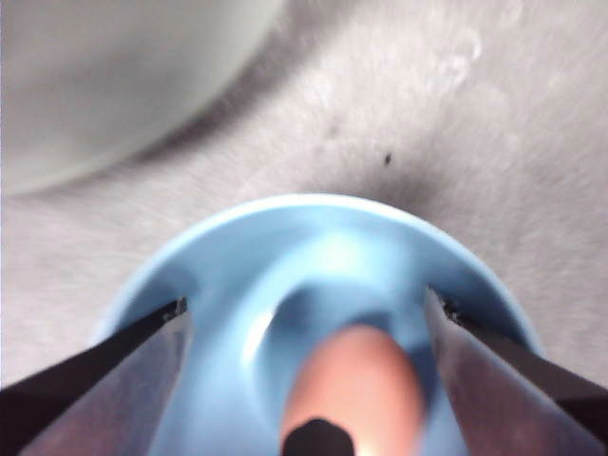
Operator: hand lined up w/ the plate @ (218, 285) to within 20 mm?
a. No b. Yes
Robot: a.
Operator: Is the gripper going to be short of the plate even after moving 20 mm in the direction it points?
a. No b. Yes
Robot: a.
Operator: How much lateral travel brings the tool tip in line with the brownish egg, in mm? A rough figure will do.
Robot: right by 12 mm
